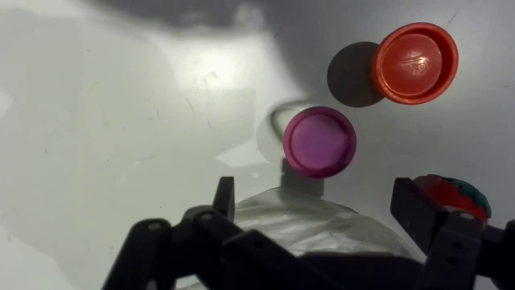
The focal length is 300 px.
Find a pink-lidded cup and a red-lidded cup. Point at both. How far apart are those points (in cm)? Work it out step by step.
Pink-lidded cup: at (319, 143), depth ≈ 20.8 cm
Red-lidded cup: at (416, 64), depth ≈ 19.3 cm
Difference in the image plane ≈ 7.9 cm
Depth difference = 20.8 − 19.3 = 1.5 cm
Distance = √(difference in the image plane² + depth difference²) = √(7.9² + 1.5²) = 8.0 cm
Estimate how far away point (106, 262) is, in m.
0.315
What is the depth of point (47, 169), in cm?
30.0
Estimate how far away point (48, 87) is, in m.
0.280
